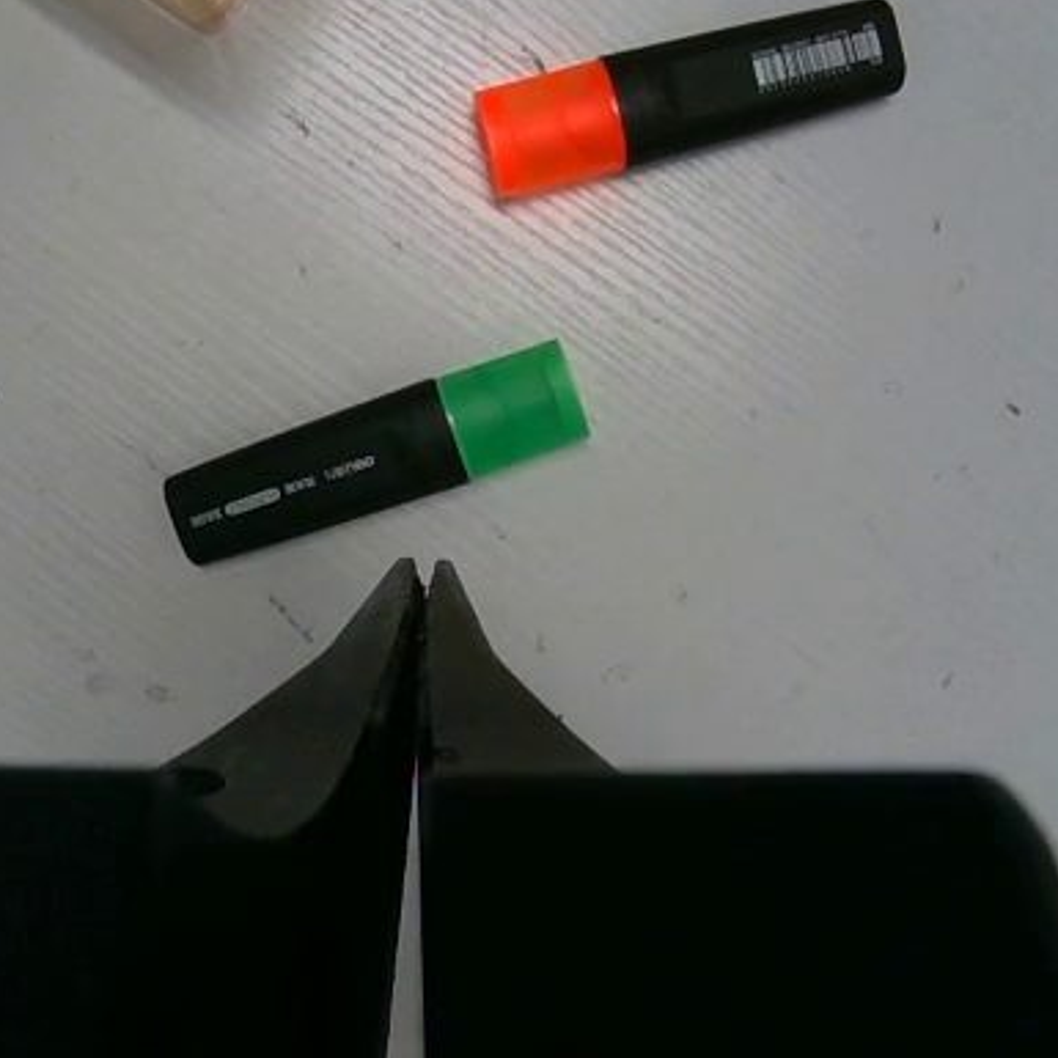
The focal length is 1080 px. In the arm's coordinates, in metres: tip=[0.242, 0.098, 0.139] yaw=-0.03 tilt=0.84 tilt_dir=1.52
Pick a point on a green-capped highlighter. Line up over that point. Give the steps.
Green-capped highlighter: at (377, 454)
Where the gripper would land: (431, 504)
Gap right in the image ≈ -0.012 m
Gap up in the image ≈ 0.013 m
Image right, in the arm's axes = (cos(yaw), sin(yaw)) = (cos(-0.03), sin(-0.03)) = (1.000, -0.030)
Image up, in the arm's axes = (-sin(yaw), cos(yaw)) = (0.030, 1.000)
Move = gap right × image right + gap up × image up = -0.012 × (1.000, -0.030) + 0.013 × (0.030, 1.000) = (-0.012, 0.013) m
New position = tip + move = (0.242, 0.098) + (-0.012, 0.013) = (0.230, 0.111) m
Length of the move = √((-0.012)² + 0.013²) = 0.018 m
Lined up to begin with (within 0.02 m)? 0.018 < 0.02, so yes
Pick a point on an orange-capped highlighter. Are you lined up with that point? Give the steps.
Orange-capped highlighter: at (688, 92)
Where the gripper would land: (431, 504)
Gap right in the image ≈ 0.060 m
Gap up in the image ≈ 0.100 m
Image right, in the arm's axes = (cos(yaw), sin(yaw)) = (cos(-0.03), sin(-0.03)) = (1.000, -0.030)
Image up, in the arm's axes = (-sin(yaw), cos(yaw)) = (0.030, 1.000)
Move = gap right × image right + gap up × image up = 0.060 × (1.000, -0.030) + 0.100 × (0.030, 1.000) = (0.063, 0.098) m
New position = tip + move = (0.242, 0.098) + (0.063, 0.098) = (0.305, 0.196) m
Length of the move = √(0.063² + 0.098²) = 0.117 m
Lined up (within 0.02 m)? 0.117 ≥ 0.02, so no
